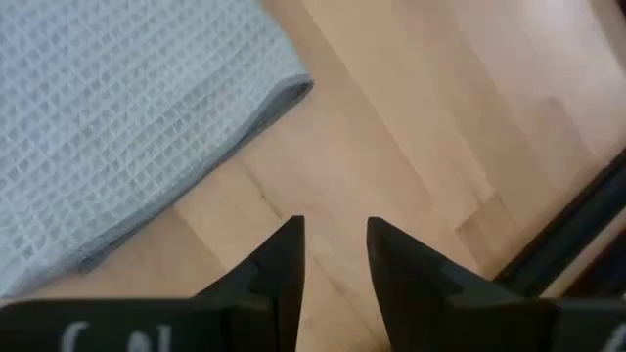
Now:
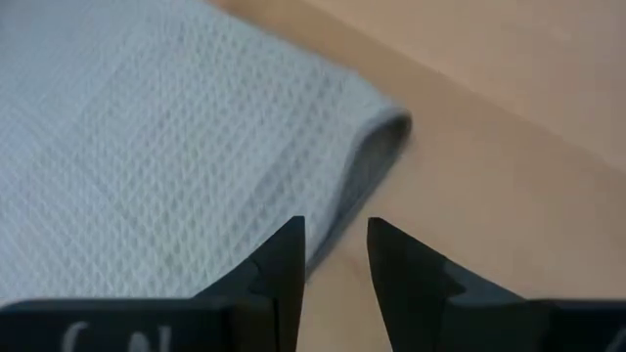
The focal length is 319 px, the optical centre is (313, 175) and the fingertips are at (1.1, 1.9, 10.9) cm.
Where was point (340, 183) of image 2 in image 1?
[256, 113]
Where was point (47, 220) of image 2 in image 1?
out of view
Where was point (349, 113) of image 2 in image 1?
[274, 64]
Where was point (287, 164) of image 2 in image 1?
[214, 84]
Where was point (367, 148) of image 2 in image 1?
[280, 94]
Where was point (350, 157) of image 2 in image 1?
[268, 99]
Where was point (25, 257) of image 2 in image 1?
out of view
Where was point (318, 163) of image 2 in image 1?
[240, 92]
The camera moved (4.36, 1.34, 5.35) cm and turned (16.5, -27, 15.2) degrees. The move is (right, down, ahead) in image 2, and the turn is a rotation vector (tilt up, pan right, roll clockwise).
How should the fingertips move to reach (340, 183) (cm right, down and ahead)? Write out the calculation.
In image 1: (256, 113)
Lens distortion: small
With the camera's turn undone = (256, 113) rotated by (-16.5, 27, -15.2) degrees = (407, 203)
Shift in x = 407 − 340 = 67 px
Pixels from centre = 407 − 313 = 94 px
Depth = (focal length × move right − pixels from centre × move ahead) / shift = (319 × 4.36 − 94 × 5.35) / 67 = (1390.84 − 502.9) / 67 = 887.94 / 67 = 13.3 cm
Right of the camera = (x − centre x) × depth / focal length = (340 − 313) × 13.3 / 319 = 1.1 cm
Down from the camera = (y − centre y) × depth / focal length = (183 − 175) × 13.3 / 319 = 0.3 cm
Offset = (right, down, depth) − fingertips = (1.1, 0.3, 13.3) − (1.1, 1.9, 10.9) = (0.0, -1.6, 2.4) cm
Between the fingers? no
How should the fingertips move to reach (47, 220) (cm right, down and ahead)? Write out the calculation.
In image 1: out of view, so can't triangulate
Depth by eye ≈ 18.6 cm
Right of the camera ≈ -15.7 cm
Down from the camera ≈ 2.7 cm
Offset = (right, down, depth) − fingertips = (-15.7, 2.7, 18.6) − (1.1, 1.9, 10.9) = (-16.8, 0.8, 7.7) cm
Between the fingers? no
